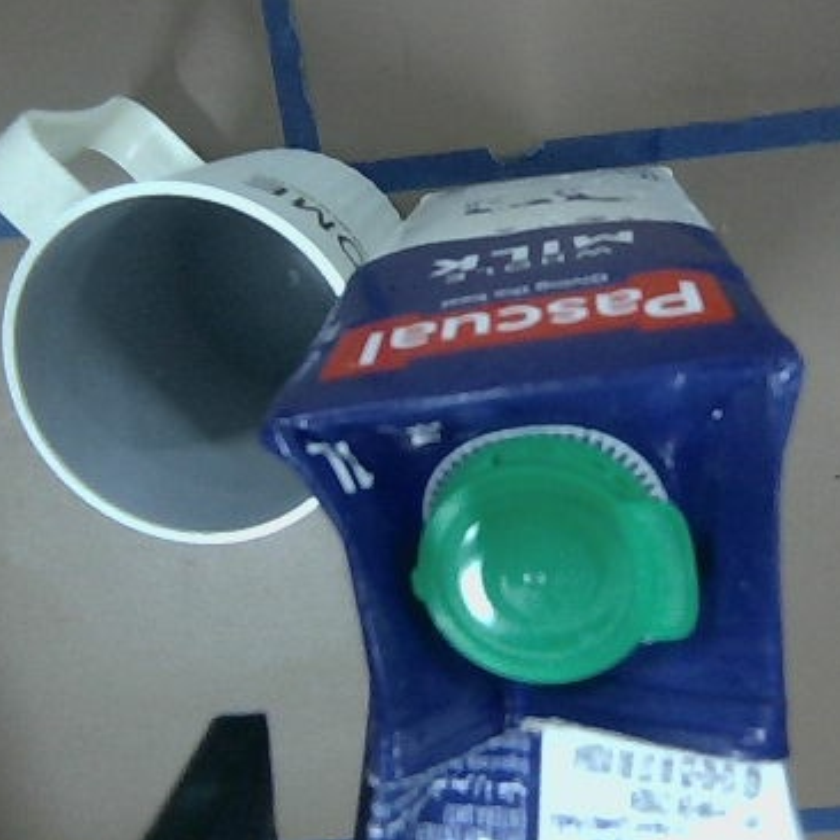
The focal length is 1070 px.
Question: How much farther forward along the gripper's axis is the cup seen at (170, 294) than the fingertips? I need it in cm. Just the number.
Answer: 15.3

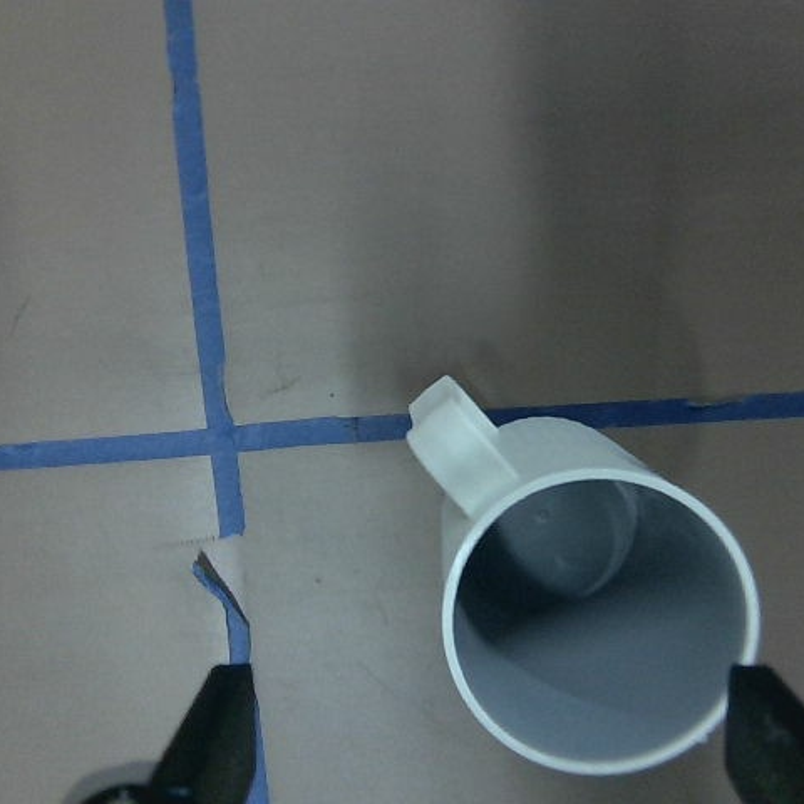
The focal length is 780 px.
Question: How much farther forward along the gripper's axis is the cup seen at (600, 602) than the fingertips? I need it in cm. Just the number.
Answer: 12.6

